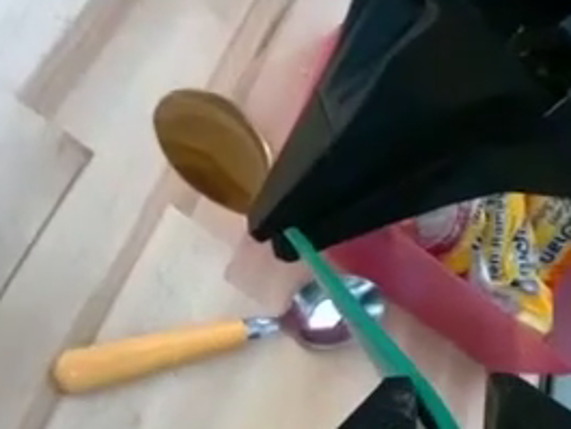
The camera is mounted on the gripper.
In this image, which is closer: pixel [175, 264] or pixel [65, 386]?

pixel [65, 386]

How far would I have to move to get from pixel [16, 132] to pixel [203, 261] in a straight line (millimeters)? Roughly is fine. Number only.

108

What is the range offset of pixel [16, 132] behind pixel [533, 130] (millimeters)? Roughly is fine. Number only.

206

Estimate depth: pixel [253, 208]. (in millimeters) Roughly is fine. Number only.

176

How much distance separates the camera from pixel [26, 225] (millimeters)? Roughly is fine. Number only.

339

What's the distance from my viewpoint to pixel [203, 261] (millimeters)? Roughly is fine. Number only.

385

How far is pixel [65, 386] from pixel [533, 130] (millimeters)? Roughly is fine. Number only.

246

